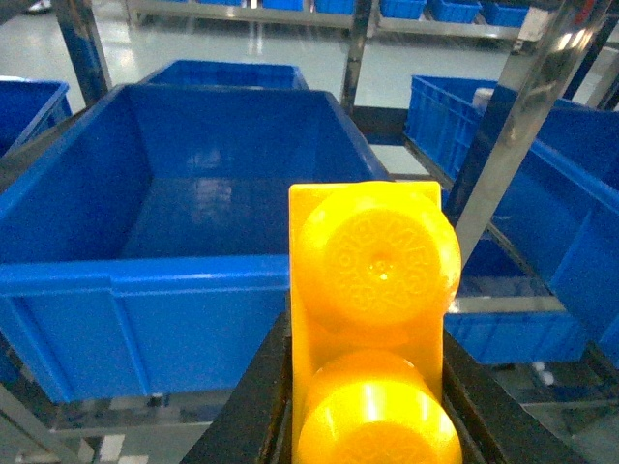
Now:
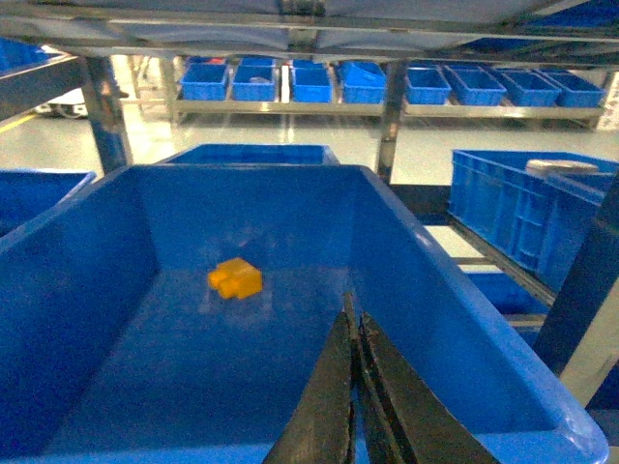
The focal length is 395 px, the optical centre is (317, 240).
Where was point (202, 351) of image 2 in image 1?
[198, 240]
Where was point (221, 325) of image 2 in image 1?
[211, 222]
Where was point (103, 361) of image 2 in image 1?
[122, 246]
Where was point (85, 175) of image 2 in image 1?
[59, 85]
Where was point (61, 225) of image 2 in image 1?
[87, 138]
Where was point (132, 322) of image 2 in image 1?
[139, 219]
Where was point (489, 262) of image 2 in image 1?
[432, 178]
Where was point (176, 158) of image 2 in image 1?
[156, 75]
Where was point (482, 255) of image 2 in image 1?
[427, 172]
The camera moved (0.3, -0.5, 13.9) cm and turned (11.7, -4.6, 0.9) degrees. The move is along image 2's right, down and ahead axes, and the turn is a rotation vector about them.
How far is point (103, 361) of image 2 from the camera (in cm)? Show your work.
Match in image 1: (122, 246)
Lens distortion: small
Corrected for the turn = (122, 246) rotated by (-11.7, 4.6, -0.9) degrees = (157, 329)
Parallax in x = 157 - 103 = 54 px
Pixels from centre = 157 - 317 = -160 px
Depth = (focal length · move right - pixels from centre · move ahead) / parallax = (395 · 0.3 - (-160) · 13.9) / 54 = (118.5 - (-2224)) / 54 = 2342.5 / 54 = 43.4 cm
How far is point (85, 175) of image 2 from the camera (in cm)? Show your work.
Match in image 1: (59, 85)
Lens distortion: small
Corrected for the turn = (59, 85) rotated by (-11.7, 4.6, -0.9) degrees = (113, 180)
Parallax in x = 113 - 85 = 28 px
Pixels from centre = 113 - 317 = -204 px
Depth = (focal length · move right - pixels from centre · move ahead) / parallax = (395 · 0.3 - (-204) · 13.9) / 28 = (118.5 - (-2835.6)) / 28 = 2954.1 / 28 = 105.5 cm
